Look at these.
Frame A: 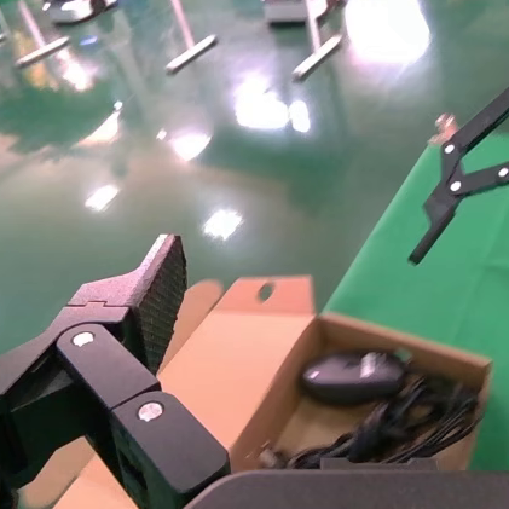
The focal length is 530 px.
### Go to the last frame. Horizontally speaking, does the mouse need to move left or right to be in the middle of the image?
left

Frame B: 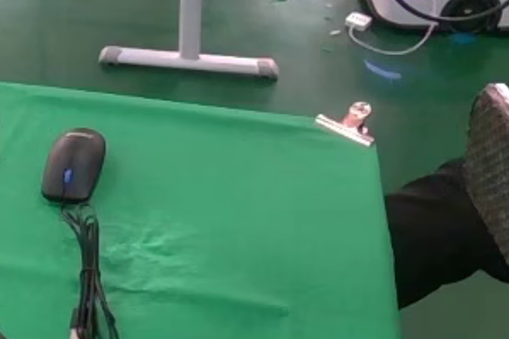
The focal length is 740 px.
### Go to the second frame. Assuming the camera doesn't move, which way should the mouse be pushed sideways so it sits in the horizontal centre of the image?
right

